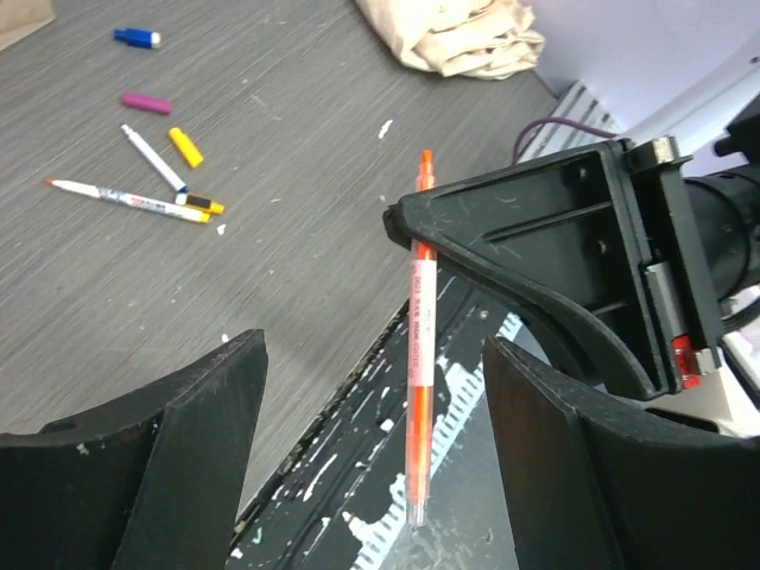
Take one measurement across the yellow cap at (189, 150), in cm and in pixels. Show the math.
Physical span ≈ 4.1 cm
Endpoints: (173, 128), (199, 164)
Span in the image = √((199 - 173)² + (164 - 128)²) = 44 px
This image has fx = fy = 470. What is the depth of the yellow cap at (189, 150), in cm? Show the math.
Distance = focal length · physical span / span in the image = 470 · 4.1 / 44 = 43.8 cm
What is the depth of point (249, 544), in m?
0.41
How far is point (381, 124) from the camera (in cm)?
56.2
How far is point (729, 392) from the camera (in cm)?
17.3
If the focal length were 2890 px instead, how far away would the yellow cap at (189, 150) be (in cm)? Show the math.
Distance = focal length · physical span / span in the image = 2890 · 4.1 / 44 = 269.3 cm
